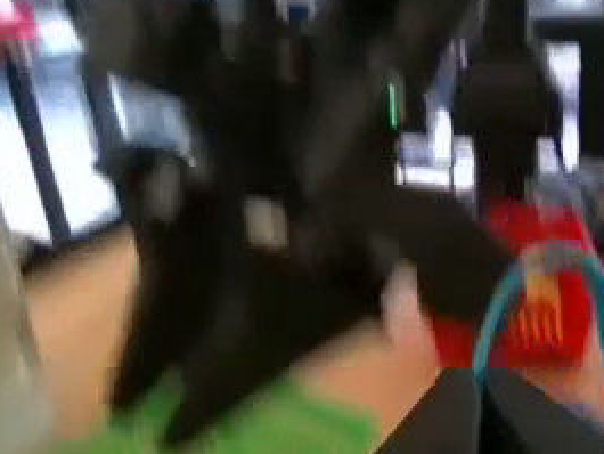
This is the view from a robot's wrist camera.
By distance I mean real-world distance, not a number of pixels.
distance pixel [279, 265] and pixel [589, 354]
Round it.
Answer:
31cm
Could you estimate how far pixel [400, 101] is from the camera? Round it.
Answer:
25cm
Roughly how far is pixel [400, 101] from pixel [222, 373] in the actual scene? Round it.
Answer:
11cm
